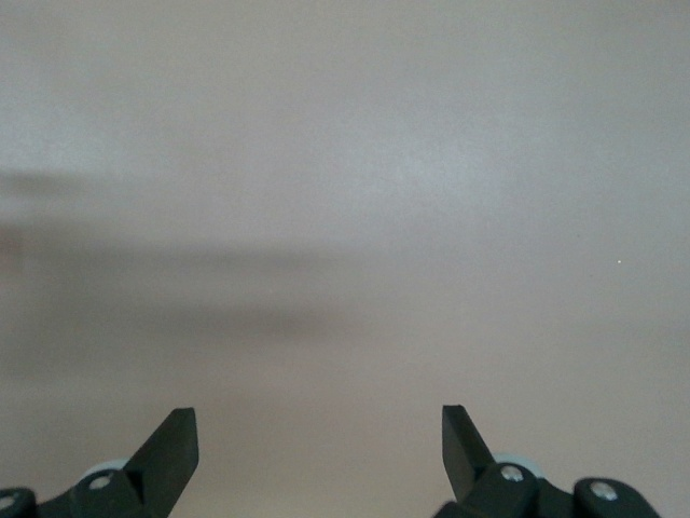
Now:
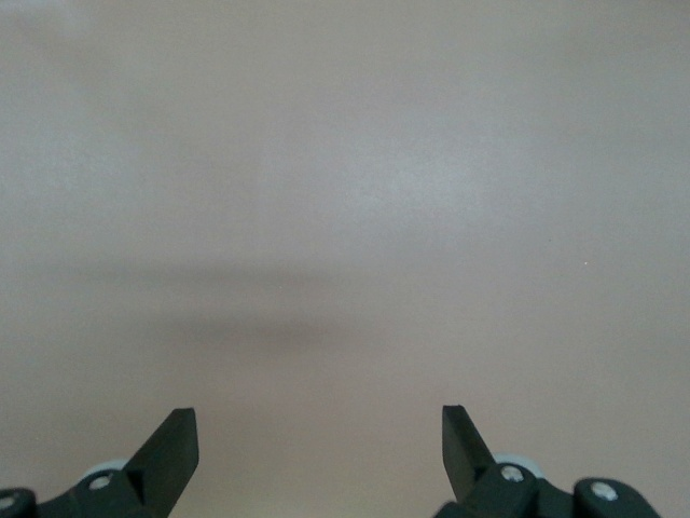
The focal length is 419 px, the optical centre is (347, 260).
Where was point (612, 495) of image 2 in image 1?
on the gripper
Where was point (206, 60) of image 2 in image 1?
[180, 29]
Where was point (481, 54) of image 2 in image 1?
[501, 18]
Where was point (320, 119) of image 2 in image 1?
[313, 96]
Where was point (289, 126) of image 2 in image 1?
[277, 105]
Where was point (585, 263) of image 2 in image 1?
[618, 262]
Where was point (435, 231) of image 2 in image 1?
[446, 226]
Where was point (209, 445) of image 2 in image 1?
hidden
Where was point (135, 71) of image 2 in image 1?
[97, 42]
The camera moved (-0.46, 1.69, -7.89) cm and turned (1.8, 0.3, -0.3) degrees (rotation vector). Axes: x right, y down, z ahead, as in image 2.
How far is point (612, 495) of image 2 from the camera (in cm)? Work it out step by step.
In image 1: it moves with the camera, so can't triangulate
Estimated depth ≈ 9.2 cm
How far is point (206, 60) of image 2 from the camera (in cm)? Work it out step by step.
In image 1: (180, 29)
Lens distortion: small
Without the rotation = (180, 29) rotated by (-1.8, -0.3, 0.3) degrees = (181, 45)
Shift in x = 181 - 206 = -25 px
Pixels from centre = 181 - 347 = -166 px
Depth = (focal length × move right - pixels from centre × move ahead) / shift = (419 × (-0.46) - (-166) × (-7.89)) / (-25) = (-192.74 - 1309.74) / (-25) = -1502.48 / (-25) = 60.1 cm
